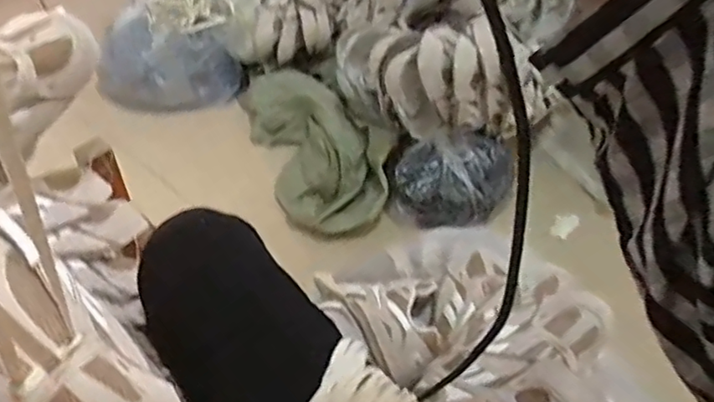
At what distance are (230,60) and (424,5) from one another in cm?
46.3

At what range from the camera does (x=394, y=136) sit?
3.951 ft

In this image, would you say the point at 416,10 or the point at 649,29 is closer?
the point at 649,29

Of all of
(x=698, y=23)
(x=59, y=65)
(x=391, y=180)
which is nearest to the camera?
(x=698, y=23)

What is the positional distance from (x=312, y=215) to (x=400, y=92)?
0.301m

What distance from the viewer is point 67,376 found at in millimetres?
354

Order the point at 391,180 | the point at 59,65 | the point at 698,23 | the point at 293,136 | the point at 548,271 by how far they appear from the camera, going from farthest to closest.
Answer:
the point at 293,136
the point at 391,180
the point at 548,271
the point at 59,65
the point at 698,23

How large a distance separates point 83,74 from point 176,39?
2.659 ft

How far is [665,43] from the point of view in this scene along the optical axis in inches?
8.40

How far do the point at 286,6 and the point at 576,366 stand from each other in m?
1.034

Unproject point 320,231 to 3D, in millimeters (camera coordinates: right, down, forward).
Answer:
(-77, 63, 1217)

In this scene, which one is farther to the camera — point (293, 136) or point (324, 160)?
point (293, 136)

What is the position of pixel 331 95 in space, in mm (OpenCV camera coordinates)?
(-57, -229, 1316)

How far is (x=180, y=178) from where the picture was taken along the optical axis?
123.2 cm

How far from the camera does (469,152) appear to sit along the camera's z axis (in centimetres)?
118.6

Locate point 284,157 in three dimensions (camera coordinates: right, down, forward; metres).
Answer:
(-0.164, -0.097, 1.329)

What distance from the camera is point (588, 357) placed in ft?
2.406

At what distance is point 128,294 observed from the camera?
0.582 m

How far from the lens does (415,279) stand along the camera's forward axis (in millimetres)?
957

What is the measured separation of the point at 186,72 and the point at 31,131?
0.877 metres

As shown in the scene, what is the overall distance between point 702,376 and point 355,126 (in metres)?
1.051

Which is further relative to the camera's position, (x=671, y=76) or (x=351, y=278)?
(x=351, y=278)

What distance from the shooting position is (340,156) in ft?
4.088
